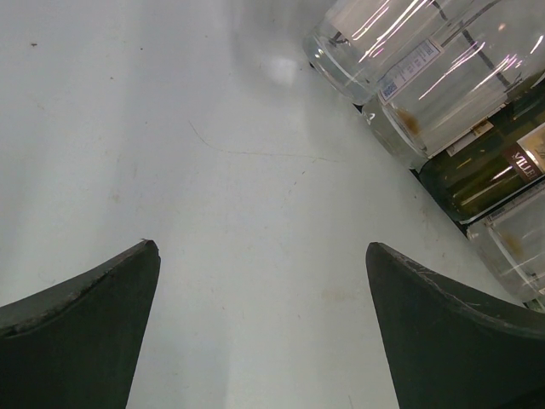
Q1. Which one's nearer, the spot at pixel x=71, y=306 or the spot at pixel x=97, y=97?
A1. spot at pixel x=71, y=306

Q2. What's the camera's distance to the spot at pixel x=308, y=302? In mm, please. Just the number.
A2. 361

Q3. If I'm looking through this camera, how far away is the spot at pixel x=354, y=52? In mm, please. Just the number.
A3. 353

